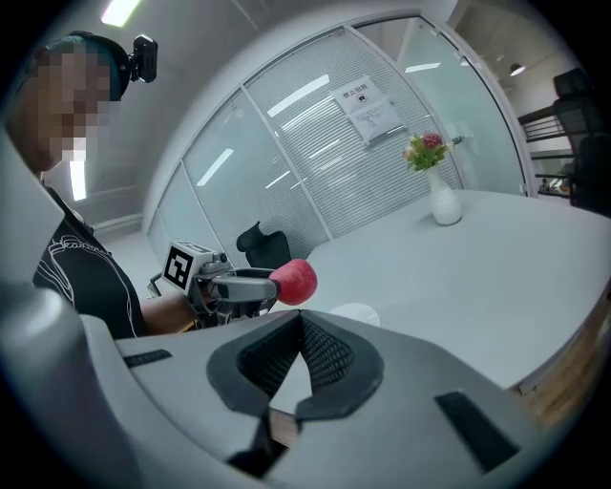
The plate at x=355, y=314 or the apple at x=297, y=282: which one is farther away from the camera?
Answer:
the plate
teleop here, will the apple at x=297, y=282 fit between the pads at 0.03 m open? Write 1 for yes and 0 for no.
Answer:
0
